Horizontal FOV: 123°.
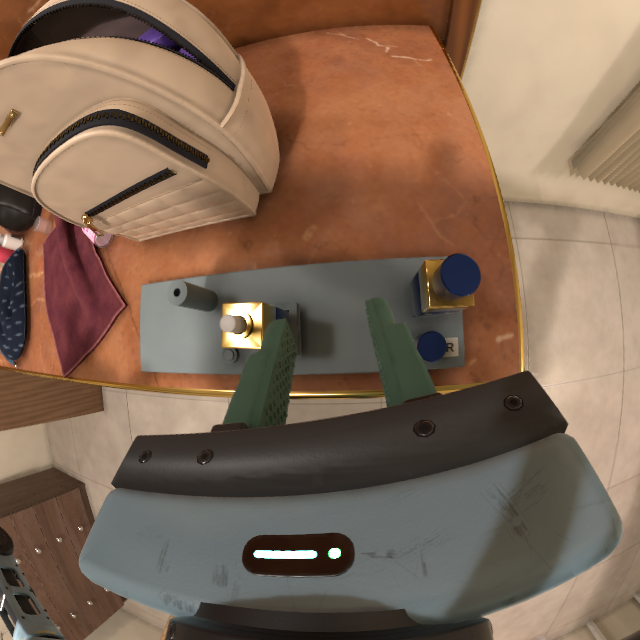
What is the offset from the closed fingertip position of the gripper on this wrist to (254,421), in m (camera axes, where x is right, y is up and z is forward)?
(-0.026, -0.029, -0.064)

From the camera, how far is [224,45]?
0.580 feet

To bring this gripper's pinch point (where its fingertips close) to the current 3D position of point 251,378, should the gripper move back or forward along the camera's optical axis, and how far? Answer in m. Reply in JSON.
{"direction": "back", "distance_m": 0.043}

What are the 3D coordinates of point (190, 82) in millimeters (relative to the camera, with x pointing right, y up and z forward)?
(-93, 171, 151)

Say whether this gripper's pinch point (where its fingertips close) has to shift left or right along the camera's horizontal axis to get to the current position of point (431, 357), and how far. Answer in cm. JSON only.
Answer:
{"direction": "right", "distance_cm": 9.1}

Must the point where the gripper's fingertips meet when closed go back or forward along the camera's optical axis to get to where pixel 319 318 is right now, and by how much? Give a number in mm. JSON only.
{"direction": "forward", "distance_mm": 136}

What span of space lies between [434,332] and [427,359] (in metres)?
0.024

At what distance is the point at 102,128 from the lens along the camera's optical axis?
124mm

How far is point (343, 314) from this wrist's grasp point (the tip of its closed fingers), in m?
0.133

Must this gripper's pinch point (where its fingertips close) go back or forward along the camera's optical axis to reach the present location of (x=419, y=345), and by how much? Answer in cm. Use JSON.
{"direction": "forward", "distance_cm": 9.3}

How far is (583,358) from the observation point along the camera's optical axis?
896 mm

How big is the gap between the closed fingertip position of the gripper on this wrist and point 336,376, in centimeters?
15.1

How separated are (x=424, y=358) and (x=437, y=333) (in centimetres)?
2.5

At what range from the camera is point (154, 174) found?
0.189 metres

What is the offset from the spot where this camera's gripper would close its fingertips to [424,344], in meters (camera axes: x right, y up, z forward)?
(0.085, -0.018, 0.092)

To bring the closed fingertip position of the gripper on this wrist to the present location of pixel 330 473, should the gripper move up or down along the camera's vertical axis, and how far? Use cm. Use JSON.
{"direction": "down", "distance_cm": 2.7}

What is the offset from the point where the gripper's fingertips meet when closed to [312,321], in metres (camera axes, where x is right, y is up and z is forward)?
(-0.012, 0.001, 0.137)

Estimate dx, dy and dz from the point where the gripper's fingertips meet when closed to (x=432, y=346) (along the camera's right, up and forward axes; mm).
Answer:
(92, -20, 91)

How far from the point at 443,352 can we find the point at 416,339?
0.029 m

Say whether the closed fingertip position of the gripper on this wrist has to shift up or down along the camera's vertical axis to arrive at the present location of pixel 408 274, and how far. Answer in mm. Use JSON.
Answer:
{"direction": "up", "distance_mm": 47}
